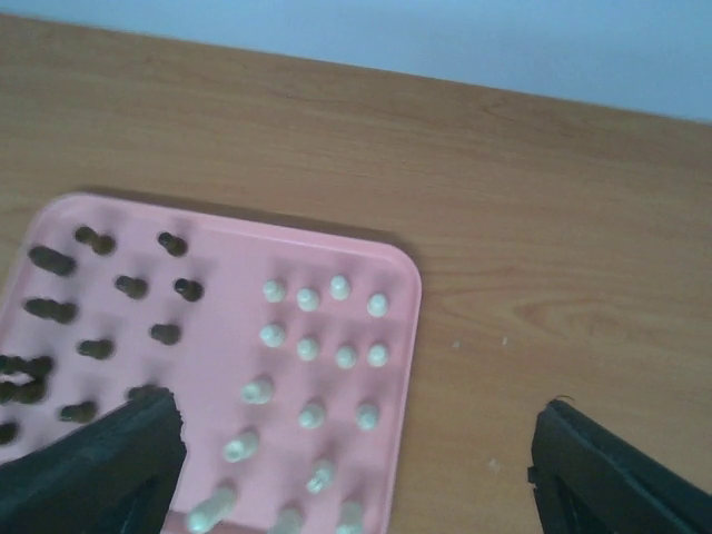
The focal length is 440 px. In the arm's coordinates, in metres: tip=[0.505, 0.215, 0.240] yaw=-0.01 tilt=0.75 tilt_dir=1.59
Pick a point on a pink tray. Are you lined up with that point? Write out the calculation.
Pink tray: at (236, 255)
Spot straight below the gripper: (370, 406)
Error right in the picture ≈ -0.103 m
Error up in the picture ≈ 0.111 m
Picture right, in the arm's axes = (cos(yaw), sin(yaw)) = (cos(-0.01), sin(-0.01)) = (1.000, -0.010)
Picture up, in the arm's axes = (-sin(yaw), cos(yaw)) = (0.010, 1.000)
Move = error right × picture right + error up × picture up = -0.103 × (1.000, -0.010) + 0.111 × (0.010, 1.000) = (-0.102, 0.112) m
New position = tip + move = (0.505, 0.215) + (-0.102, 0.112) = (0.403, 0.327) m
Distance to move = √((-0.102)² + 0.112²) = 0.151 m
Lined up (within 0.02 m)? 0.151 ≥ 0.02, so no
